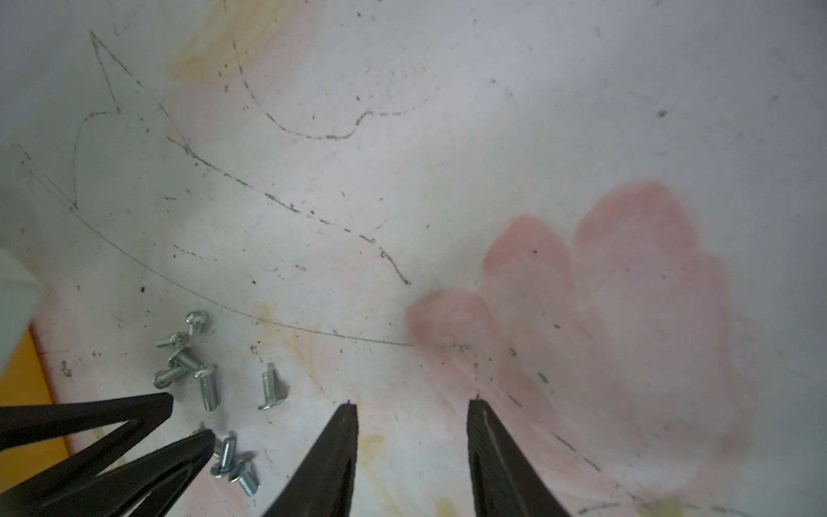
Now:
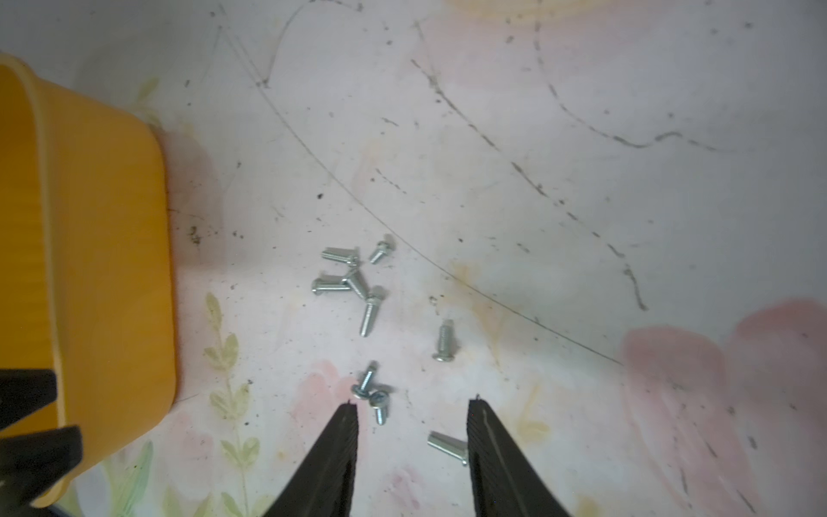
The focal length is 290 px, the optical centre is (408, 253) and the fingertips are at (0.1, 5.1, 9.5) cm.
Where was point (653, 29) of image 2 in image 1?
[319, 31]
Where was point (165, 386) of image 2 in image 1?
out of view
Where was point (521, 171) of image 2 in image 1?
[274, 198]
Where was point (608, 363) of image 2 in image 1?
[403, 349]
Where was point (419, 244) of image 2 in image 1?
[226, 300]
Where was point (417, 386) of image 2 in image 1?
[271, 441]
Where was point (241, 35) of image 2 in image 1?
[47, 171]
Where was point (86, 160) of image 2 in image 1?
out of view
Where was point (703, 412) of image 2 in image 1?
[493, 364]
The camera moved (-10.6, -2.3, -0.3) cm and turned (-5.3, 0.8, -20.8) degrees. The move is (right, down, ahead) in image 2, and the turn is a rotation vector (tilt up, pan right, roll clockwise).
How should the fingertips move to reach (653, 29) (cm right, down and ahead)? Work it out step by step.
Match in image 1: (319, 31)
Lens distortion: small
Without the rotation = (319, 31) rotated by (5.3, -0.8, 20.8) degrees = (404, -35)
Parallax in x = 404 − 653 = -249 px
Pixels from centre = 404 − 408 = -4 px
Depth = (focal length × move right − pixels from centre × move ahead) / parallax = (290 × (-10.6) − (-4) × (-0.3)) / (-249) = (-3074 − 1.2) / (-249) = -3075.2 / (-249) = 12.4 cm
Right of the camera ≈ 10.5 cm
Down from the camera ≈ -9.0 cm
From the fingertips = (right, down, depth) − fingertips = (10.5, -9.0, 12.4) − (0.1, 5.1, 9.5) = (10.4, -14.1, 2.9) cm
Between the fingers? no
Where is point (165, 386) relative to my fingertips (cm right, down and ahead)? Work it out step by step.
Match in image 1: out of view, so can't triangulate
Depth ≈ 21.6 cm
Right of the camera ≈ -18.2 cm
Down from the camera ≈ 9.3 cm
From the fingertips = (right, down, depth) − fingertips = (-18.2, 9.3, 21.6) − (0.1, 5.1, 9.5) = (-18.3, 4.2, 12.1) cm
Between the fingers? no
